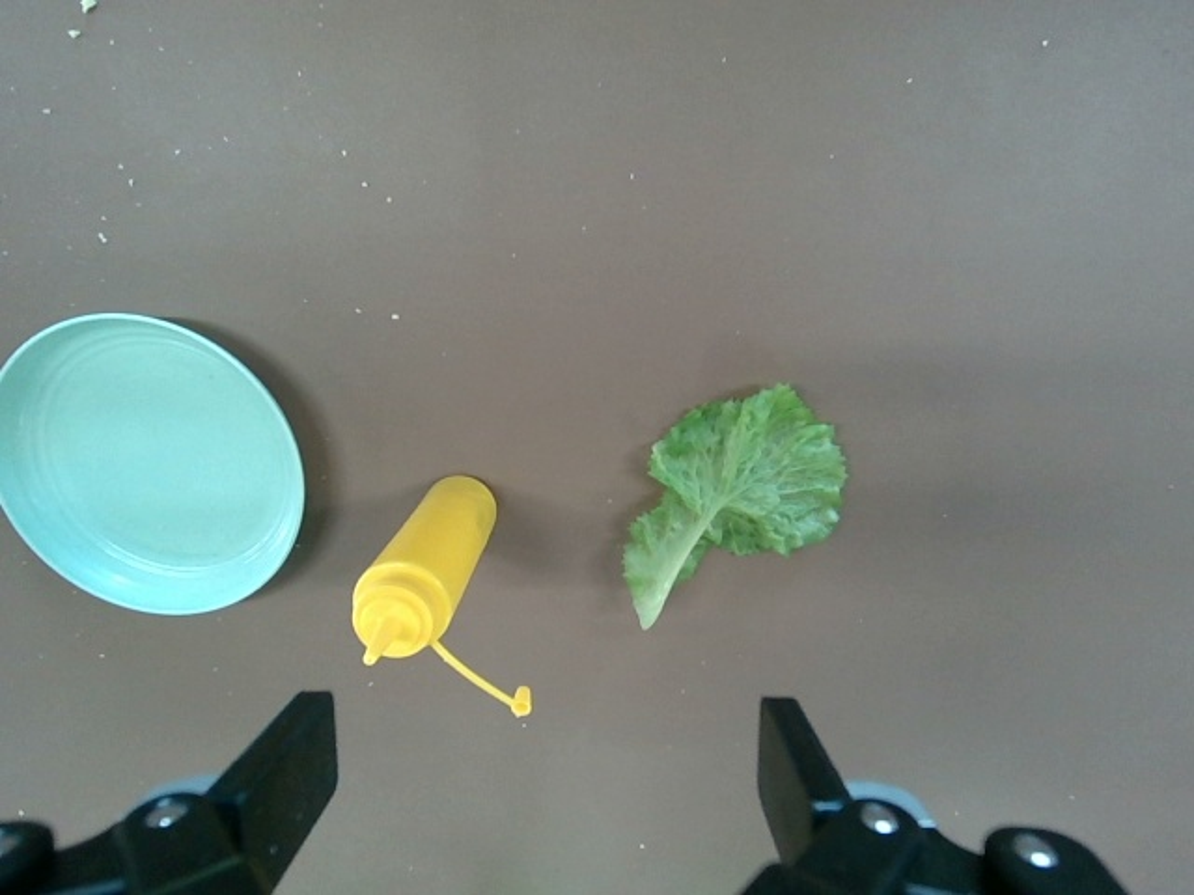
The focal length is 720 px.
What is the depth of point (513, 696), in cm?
51.9
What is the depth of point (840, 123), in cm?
40.2
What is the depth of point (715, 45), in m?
0.391
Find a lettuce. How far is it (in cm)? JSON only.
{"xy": [739, 491], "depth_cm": 44.8}
